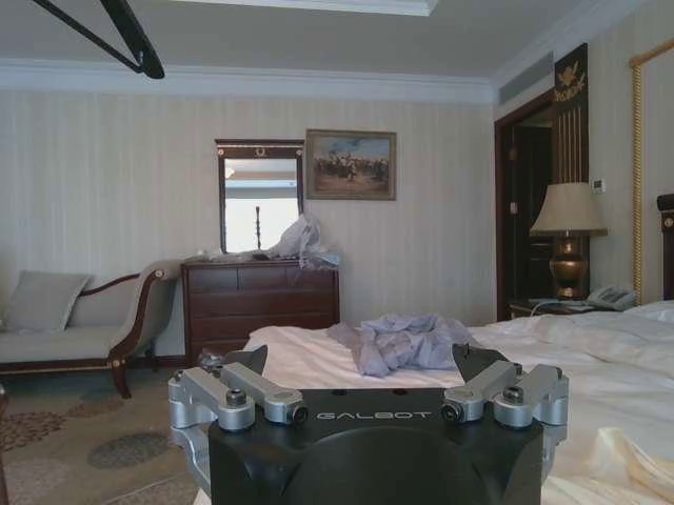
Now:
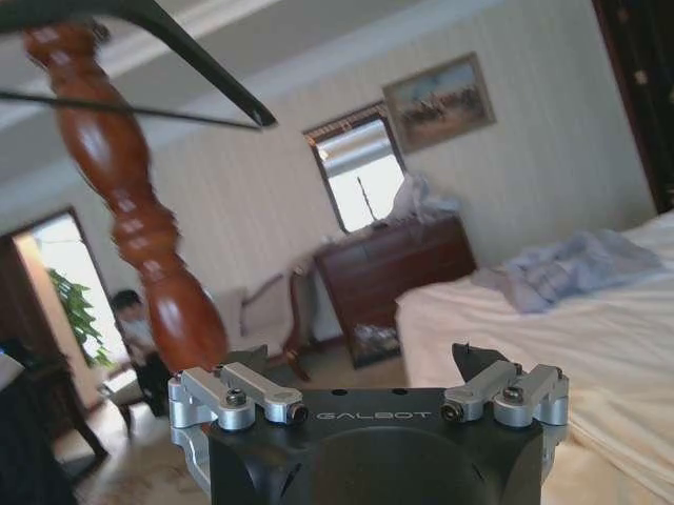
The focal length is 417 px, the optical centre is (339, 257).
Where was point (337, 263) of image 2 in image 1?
[204, 280]
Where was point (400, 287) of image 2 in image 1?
[261, 322]
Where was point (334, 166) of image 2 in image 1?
[236, 188]
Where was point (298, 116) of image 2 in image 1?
[217, 123]
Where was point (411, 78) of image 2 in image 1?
[334, 132]
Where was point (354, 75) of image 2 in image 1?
[284, 108]
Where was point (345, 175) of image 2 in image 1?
[246, 200]
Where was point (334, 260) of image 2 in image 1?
[202, 275]
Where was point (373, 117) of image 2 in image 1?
[289, 153]
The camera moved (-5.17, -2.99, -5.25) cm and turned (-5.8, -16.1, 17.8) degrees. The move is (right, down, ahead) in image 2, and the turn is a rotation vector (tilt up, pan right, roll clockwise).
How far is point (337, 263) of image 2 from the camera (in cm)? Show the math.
In image 1: (204, 280)
Lens distortion: small
With the camera's turn undone = (204, 280) rotated by (5.8, 16.1, -17.8) degrees = (330, 259)
Disparity in x = 330 - 337 = -7 px, too small to triangulate
Depth: about 324.9 cm
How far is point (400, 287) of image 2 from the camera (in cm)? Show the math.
In image 1: (261, 322)
Lens distortion: small
With the camera's turn undone = (261, 322) rotated by (5.8, 16.1, -17.8) degrees = (394, 282)
Disparity in x = 394 - 400 = -6 px, too small to triangulate
Depth: about 321.6 cm
